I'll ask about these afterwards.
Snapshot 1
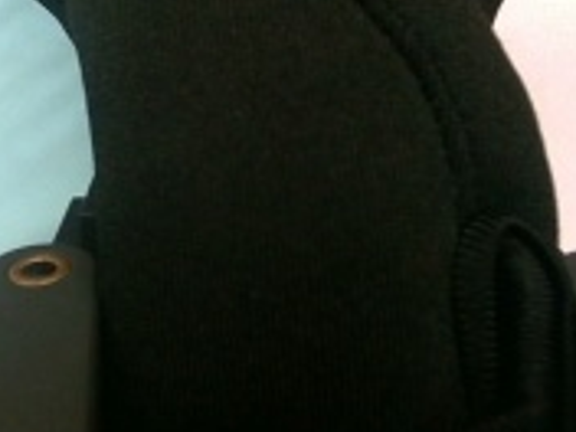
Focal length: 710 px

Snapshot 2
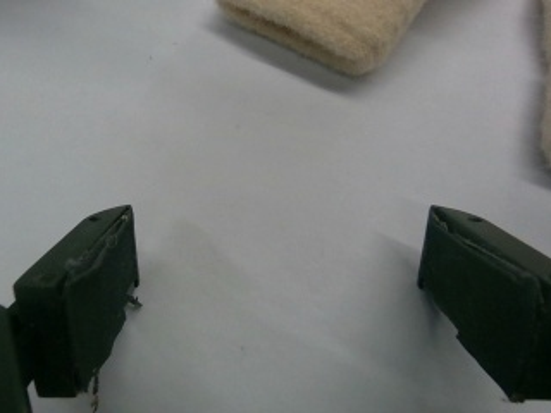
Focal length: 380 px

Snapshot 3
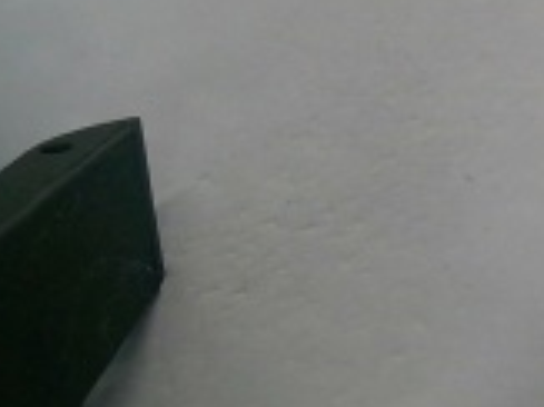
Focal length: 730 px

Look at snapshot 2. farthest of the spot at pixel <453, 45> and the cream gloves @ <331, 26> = The spot at pixel <453, 45>.
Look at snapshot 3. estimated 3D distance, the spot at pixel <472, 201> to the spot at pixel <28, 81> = 0.069 metres.
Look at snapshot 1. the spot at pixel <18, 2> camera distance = 0.252 metres.
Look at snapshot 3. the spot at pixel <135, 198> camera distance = 0.091 metres.
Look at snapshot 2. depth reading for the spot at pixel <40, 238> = 0.105 metres.
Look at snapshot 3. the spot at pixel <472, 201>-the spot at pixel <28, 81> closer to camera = The spot at pixel <472, 201>.
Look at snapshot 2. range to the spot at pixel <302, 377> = 0.093 metres.
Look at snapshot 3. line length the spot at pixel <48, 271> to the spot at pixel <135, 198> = 0.018 metres.
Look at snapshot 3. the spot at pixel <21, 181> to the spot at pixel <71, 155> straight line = 0.007 metres.
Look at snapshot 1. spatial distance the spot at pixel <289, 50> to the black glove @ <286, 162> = 0.013 metres.
